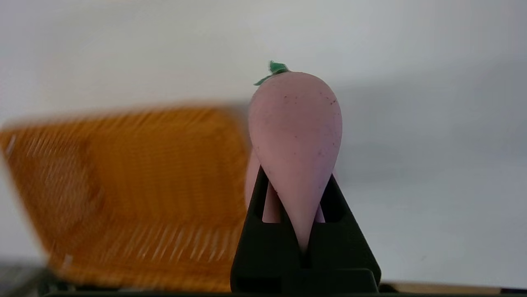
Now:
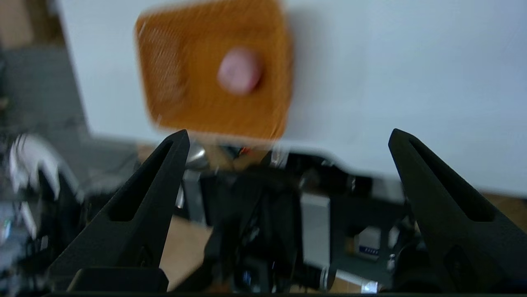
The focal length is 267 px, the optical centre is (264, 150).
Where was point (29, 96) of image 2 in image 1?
out of view
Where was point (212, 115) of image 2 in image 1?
[151, 237]
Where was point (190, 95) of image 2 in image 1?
[109, 207]
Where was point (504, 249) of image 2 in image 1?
on the gripper
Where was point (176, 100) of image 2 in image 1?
[89, 222]
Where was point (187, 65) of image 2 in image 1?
[99, 168]
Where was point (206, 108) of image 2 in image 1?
[137, 223]
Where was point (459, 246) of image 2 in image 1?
on the gripper
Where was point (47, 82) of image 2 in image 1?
out of view
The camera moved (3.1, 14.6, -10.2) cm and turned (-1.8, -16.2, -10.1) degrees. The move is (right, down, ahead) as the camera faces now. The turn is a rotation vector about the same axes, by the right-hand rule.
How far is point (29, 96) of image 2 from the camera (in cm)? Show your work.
In image 1: out of view, so can't triangulate
Estimated depth: about 229.0 cm
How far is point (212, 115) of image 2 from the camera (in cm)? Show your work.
In image 1: (151, 237)
Lens distortion: small
Corrected for the turn = (151, 237) rotated by (1.8, 16.2, 10.1) degrees = (221, 208)
Parallax in y = 208 - 115 = 93 px
Pixels from centre = 208 - 150 = 58 px
Depth = (focal length * move down - pixels from centre * move ahead) / parallax = (267 * 14.6 - 58 * (-10.2)) / 93 = (3898.2 - (-591.6)) / 93 = 4489.8 / 93 = 48.3 cm
